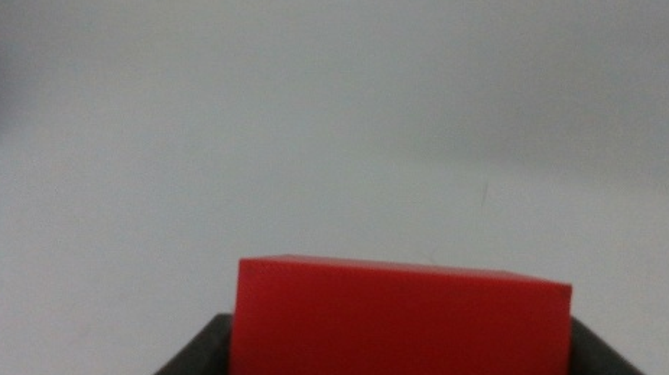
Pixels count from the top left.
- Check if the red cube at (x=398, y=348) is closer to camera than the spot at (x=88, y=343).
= yes
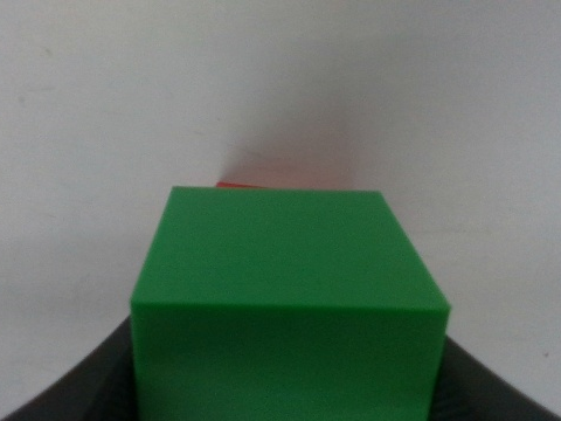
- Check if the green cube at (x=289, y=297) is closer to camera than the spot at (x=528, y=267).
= yes
